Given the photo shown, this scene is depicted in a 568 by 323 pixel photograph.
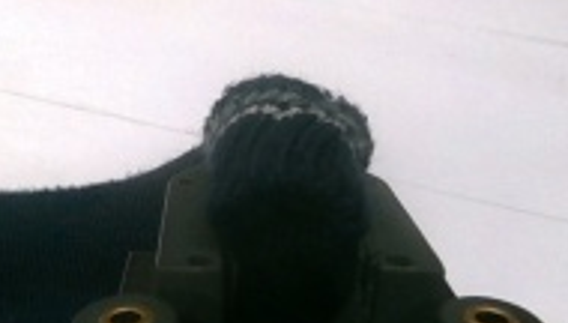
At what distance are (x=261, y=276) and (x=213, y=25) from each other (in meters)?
0.214

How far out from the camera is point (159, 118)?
0.240 m

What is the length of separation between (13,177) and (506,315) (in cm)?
18.2

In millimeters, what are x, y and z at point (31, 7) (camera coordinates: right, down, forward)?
(-113, -69, 284)

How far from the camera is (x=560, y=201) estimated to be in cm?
22.8

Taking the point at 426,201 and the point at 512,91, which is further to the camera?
the point at 512,91

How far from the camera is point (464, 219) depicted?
219mm

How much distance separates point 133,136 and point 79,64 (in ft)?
0.161

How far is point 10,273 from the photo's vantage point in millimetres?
183

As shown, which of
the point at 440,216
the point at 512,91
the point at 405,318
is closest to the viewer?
the point at 405,318

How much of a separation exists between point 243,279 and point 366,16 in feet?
0.756

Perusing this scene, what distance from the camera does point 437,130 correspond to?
0.815ft

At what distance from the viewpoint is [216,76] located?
0.260 metres

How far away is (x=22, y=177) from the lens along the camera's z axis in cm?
21.4

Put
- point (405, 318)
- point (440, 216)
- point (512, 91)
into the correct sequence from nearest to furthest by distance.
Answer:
point (405, 318), point (440, 216), point (512, 91)

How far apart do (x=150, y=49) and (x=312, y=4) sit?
7.8 cm

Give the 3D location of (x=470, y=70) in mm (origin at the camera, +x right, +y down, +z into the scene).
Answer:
(75, -37, 275)

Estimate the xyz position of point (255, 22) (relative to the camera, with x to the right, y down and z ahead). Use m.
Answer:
(-0.013, -0.060, 0.288)

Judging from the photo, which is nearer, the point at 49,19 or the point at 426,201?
the point at 426,201

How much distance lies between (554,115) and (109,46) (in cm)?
17.8

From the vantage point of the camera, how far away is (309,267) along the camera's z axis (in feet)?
0.282

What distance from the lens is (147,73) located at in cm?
25.8
